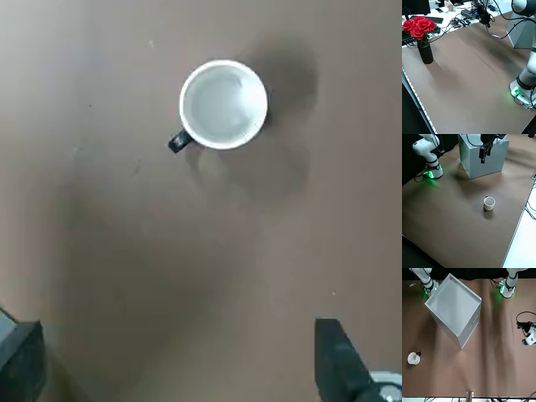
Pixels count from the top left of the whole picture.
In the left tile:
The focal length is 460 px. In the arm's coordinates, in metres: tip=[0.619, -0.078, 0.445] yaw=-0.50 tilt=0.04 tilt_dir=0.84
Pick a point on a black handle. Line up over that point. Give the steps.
Black handle: pixel (180, 141)
Spot straight below the gripper: (200, 180)
Error right in the picture ~ -0.021 m
Error up in the picture ~ 0.051 m
Picture right, in the arm's axes = (cos(yaw), sin(yaw)) = (cos(-0.50), sin(-0.50)) = (0.878, -0.479)
Picture up, in the arm's axes = (-sin(yaw), cos(yaw)) = (0.479, 0.878)
Move = error right * picture right + error up * picture up = -0.021 * (0.878, -0.479) + 0.051 * (0.479, 0.878) = (0.006, 0.055) m
Target = tip + move = (0.619, -0.078) + (0.006, 0.055) = (0.625, -0.023) m
Distance to move = sqrt(0.006**2 + 0.055**2) = 0.055 m
Lined up before moving (within 0.02 m)? 0.055 >= 0.02, so no
